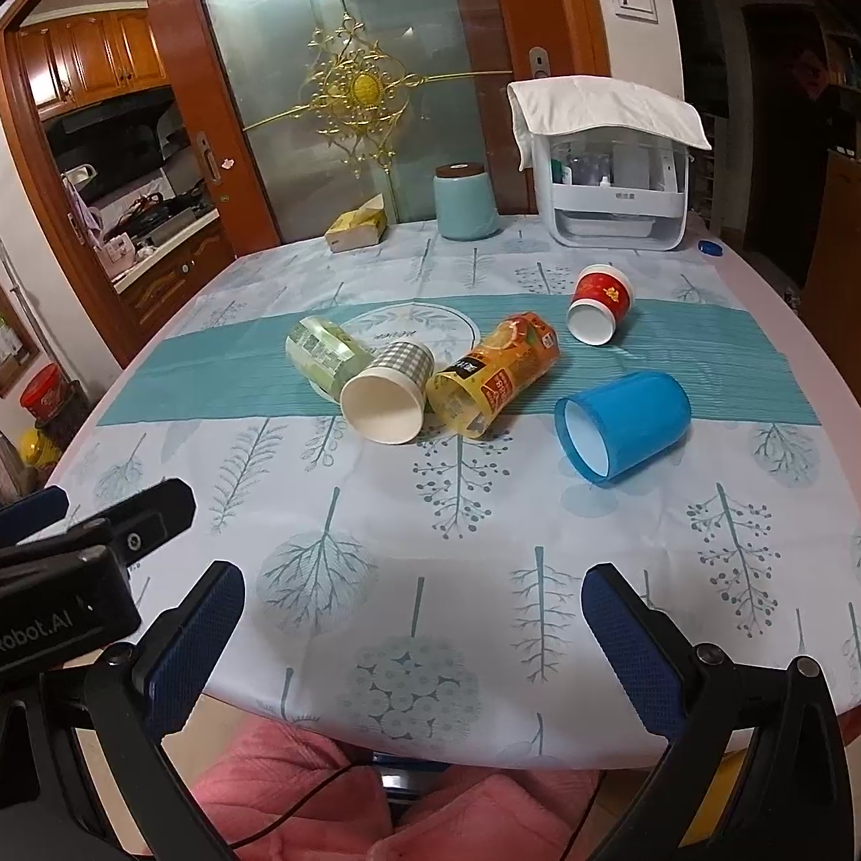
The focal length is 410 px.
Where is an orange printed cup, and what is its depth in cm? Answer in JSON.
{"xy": [495, 375], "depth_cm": 33.5}
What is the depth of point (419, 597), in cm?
27.8
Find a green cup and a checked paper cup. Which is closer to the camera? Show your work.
Green cup: pixel (323, 355), depth: about 40.0 cm
Checked paper cup: pixel (389, 391), depth: about 34.3 cm
Compare the depths: 34.3 < 40.0
Closer: checked paper cup
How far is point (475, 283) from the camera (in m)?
0.558
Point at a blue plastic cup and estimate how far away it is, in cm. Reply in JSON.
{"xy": [624, 424], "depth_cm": 27.1}
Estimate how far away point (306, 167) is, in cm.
77.1
